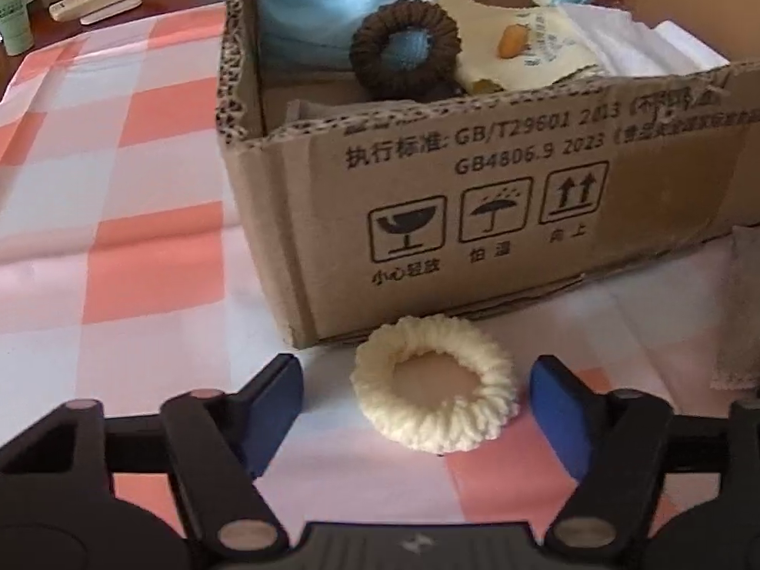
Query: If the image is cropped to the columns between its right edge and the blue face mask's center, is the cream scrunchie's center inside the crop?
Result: yes
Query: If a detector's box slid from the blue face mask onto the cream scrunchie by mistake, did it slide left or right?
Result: right
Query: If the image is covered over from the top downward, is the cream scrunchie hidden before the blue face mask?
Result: no
